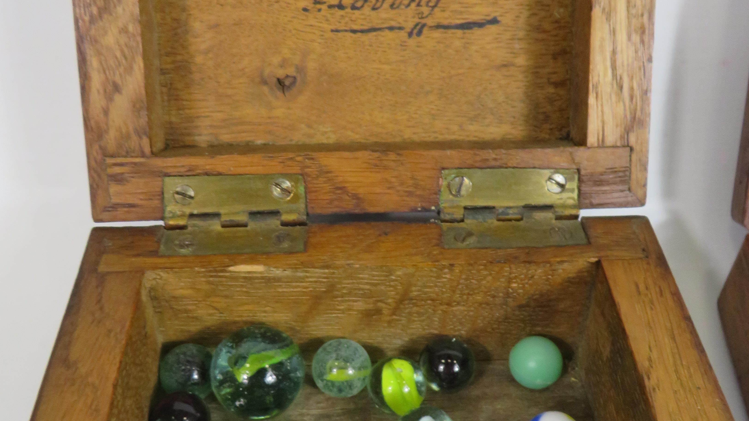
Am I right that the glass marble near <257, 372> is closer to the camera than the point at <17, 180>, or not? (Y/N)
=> Y
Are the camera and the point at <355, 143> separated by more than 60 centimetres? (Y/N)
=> N
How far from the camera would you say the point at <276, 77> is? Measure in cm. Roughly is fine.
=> 33
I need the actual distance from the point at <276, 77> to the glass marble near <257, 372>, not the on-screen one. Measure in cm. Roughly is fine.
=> 8
